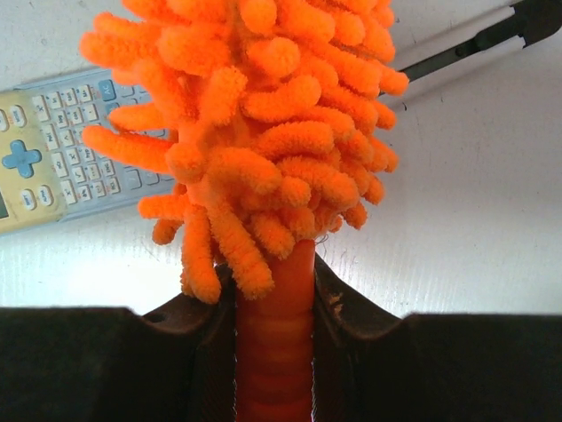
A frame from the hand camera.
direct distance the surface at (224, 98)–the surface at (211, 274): 4.2 centimetres
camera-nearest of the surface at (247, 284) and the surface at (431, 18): the surface at (247, 284)
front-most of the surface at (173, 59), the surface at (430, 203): the surface at (173, 59)
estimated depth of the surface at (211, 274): 8.8 centimetres
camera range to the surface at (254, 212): 9.1 centimetres
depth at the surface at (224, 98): 8.1 centimetres
